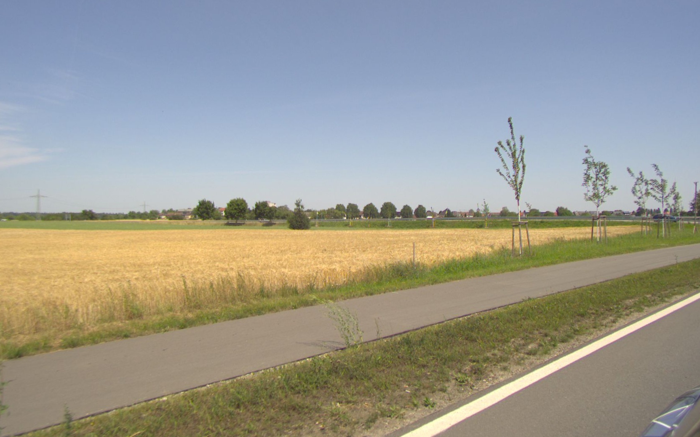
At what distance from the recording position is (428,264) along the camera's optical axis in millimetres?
15444

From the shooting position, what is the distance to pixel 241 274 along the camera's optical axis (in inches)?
412

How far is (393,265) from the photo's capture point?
14.2m

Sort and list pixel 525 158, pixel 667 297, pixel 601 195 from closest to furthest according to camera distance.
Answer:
pixel 667 297
pixel 525 158
pixel 601 195

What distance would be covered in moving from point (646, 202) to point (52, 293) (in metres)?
47.8

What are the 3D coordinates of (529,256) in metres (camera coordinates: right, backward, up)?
(8.29, -19.82, -1.69)

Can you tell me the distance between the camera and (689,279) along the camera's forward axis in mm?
9861

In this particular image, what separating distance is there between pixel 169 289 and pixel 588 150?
83.8 feet

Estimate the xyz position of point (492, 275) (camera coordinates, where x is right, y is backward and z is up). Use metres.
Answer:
(4.74, -14.23, -1.82)

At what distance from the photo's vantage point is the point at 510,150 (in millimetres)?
20447

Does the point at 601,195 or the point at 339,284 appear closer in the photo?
the point at 339,284

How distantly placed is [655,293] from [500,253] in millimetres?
12887

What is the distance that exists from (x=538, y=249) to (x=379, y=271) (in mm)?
12617

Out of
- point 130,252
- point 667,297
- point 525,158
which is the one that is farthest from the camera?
point 130,252

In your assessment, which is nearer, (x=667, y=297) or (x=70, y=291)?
(x=667, y=297)

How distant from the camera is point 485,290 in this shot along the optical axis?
1115cm

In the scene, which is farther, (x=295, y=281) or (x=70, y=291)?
(x=295, y=281)

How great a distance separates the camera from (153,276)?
36.9 feet

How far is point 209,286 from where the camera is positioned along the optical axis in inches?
396

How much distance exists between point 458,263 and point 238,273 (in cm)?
826

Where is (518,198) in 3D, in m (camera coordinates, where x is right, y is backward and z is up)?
(7.96, -20.22, 0.94)

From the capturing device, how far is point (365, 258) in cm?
1631

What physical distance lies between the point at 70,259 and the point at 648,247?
30.3 metres
